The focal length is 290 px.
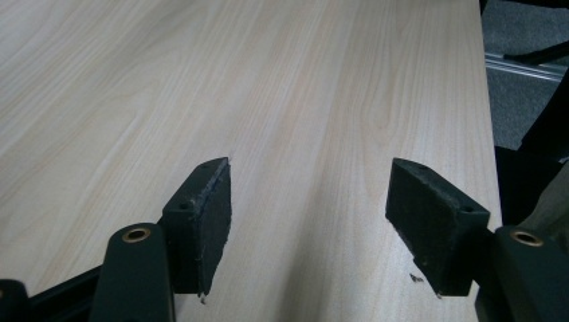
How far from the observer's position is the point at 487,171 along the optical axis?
174 millimetres

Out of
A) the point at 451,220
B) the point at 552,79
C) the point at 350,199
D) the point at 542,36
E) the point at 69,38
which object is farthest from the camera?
the point at 542,36

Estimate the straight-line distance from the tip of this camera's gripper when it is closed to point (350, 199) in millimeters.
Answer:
59

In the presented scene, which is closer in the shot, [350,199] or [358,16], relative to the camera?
[350,199]

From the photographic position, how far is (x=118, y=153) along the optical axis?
177mm

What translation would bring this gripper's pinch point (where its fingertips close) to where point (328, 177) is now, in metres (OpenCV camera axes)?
(0.016, 0.002, 0.057)

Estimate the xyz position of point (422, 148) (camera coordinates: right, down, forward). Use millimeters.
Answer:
(86, -8, 182)

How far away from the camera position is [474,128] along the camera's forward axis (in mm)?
190

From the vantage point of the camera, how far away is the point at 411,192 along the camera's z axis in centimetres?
9.0

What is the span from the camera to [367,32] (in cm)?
24.0

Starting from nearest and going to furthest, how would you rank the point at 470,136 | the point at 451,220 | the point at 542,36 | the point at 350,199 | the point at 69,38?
the point at 451,220 < the point at 350,199 < the point at 470,136 < the point at 69,38 < the point at 542,36

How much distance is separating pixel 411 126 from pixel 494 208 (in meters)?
0.066

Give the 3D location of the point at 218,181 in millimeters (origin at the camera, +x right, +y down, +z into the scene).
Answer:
(-20, 6, 87)

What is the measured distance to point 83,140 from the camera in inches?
7.17

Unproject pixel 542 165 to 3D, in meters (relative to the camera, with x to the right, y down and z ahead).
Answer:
(0.280, 0.005, 0.313)

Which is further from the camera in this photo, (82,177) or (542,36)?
(542,36)

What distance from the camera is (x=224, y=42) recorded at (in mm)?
231

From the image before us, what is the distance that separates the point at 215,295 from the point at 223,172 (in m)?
0.076

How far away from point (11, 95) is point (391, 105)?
10.33 inches

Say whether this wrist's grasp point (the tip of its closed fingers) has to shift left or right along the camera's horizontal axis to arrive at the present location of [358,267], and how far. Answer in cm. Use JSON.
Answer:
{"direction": "right", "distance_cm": 2.7}

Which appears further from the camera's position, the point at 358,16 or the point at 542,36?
the point at 542,36

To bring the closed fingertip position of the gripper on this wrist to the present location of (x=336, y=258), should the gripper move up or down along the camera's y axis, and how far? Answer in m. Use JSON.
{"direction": "down", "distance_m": 0.042}

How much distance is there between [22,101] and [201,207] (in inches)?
8.24

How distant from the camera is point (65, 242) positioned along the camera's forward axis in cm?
15.0

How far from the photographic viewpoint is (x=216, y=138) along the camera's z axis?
0.184 m

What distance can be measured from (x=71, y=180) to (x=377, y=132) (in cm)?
18.7

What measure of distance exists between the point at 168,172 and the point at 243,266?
0.072 m
